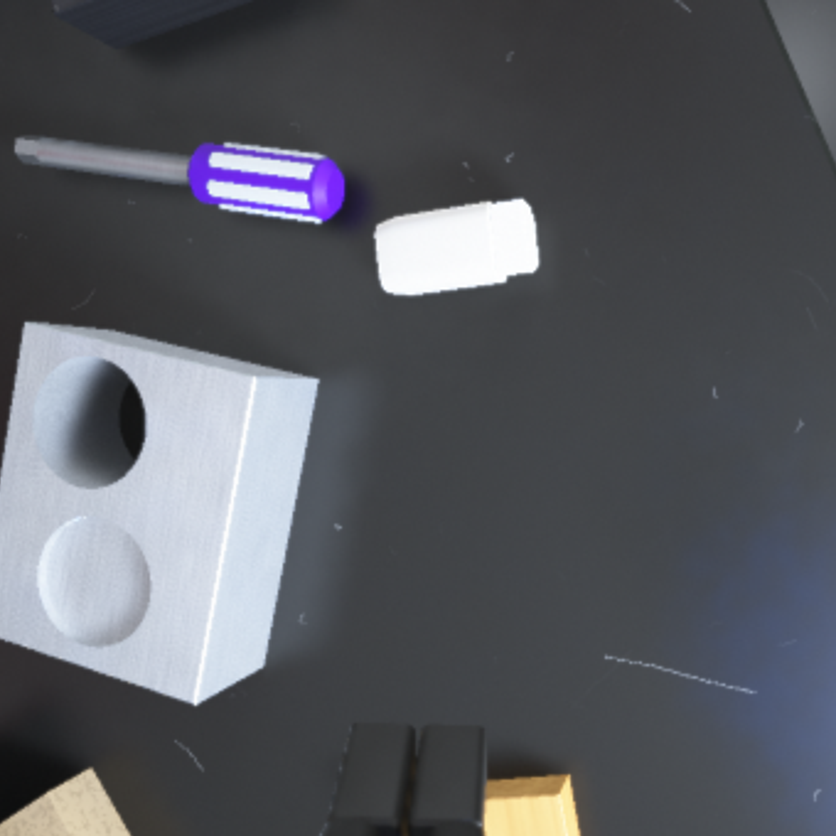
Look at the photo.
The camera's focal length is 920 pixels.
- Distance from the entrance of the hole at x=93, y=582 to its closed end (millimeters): 4
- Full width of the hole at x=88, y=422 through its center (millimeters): 41
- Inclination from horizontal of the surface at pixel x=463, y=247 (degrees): 0
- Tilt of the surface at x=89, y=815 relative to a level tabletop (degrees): 90
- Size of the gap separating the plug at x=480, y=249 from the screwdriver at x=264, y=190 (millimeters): 18
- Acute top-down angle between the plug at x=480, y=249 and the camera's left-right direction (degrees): 6
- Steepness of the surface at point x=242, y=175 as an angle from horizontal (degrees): 7
